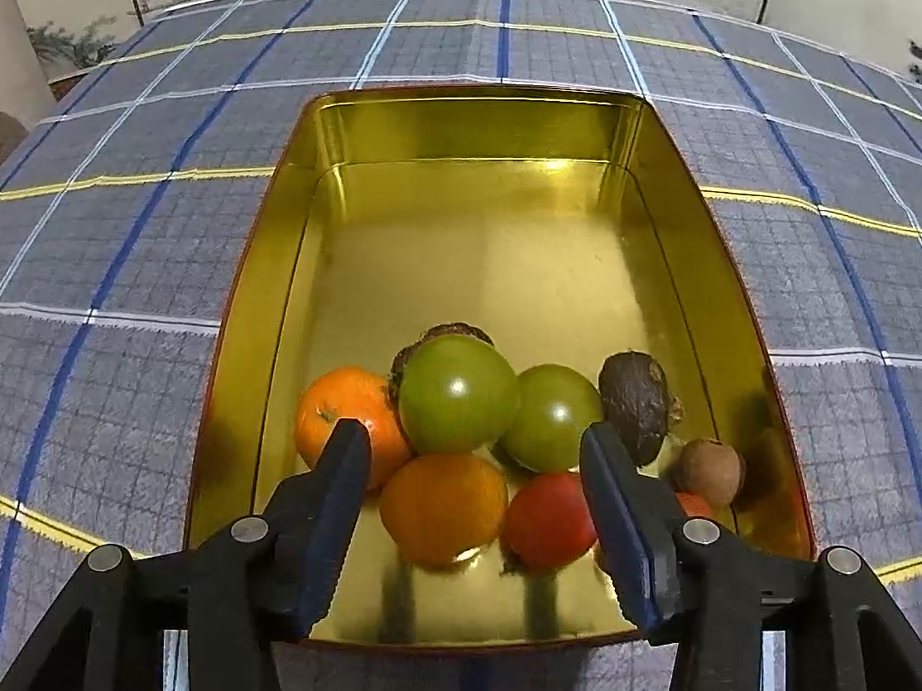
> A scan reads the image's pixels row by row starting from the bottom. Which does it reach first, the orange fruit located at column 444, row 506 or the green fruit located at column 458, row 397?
The orange fruit.
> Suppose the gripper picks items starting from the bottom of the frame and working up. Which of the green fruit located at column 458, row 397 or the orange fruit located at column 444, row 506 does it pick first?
The orange fruit.
